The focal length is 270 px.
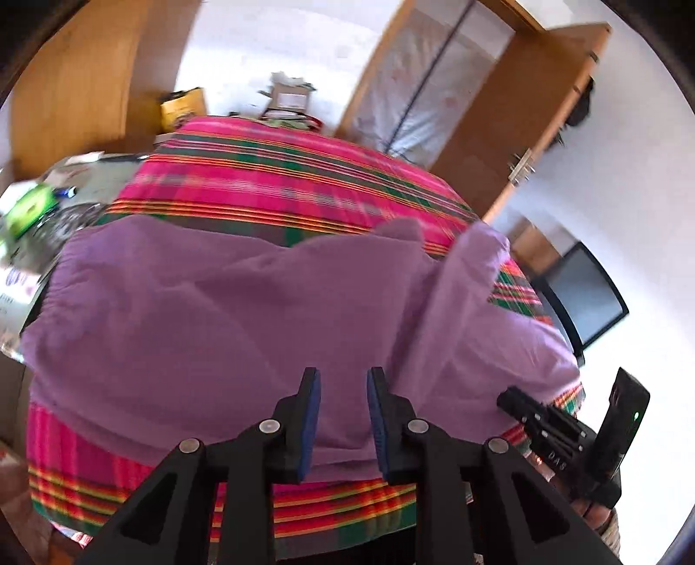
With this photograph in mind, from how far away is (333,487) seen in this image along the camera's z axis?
14.2 cm

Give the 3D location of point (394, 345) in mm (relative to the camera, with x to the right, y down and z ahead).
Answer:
(40, 33, 210)

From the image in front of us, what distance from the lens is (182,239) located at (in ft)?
0.602

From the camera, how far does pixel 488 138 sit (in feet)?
3.643

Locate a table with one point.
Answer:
(82, 185)

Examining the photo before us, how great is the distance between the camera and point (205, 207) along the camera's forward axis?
10.02 inches

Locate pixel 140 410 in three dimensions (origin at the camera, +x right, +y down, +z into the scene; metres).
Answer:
(-0.119, 0.061, 0.112)

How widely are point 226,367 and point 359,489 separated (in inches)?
4.66

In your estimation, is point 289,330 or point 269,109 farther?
point 269,109

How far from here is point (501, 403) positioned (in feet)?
0.723

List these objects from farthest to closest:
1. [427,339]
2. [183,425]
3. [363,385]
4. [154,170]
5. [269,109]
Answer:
1. [269,109]
2. [154,170]
3. [427,339]
4. [363,385]
5. [183,425]

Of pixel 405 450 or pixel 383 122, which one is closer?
pixel 405 450

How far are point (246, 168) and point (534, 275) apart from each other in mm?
1276

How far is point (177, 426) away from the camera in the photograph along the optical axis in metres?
0.119

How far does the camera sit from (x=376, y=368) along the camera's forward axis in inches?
4.43

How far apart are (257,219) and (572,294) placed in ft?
4.290

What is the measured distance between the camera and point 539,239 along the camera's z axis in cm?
109.7

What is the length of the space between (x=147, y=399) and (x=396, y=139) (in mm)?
1985
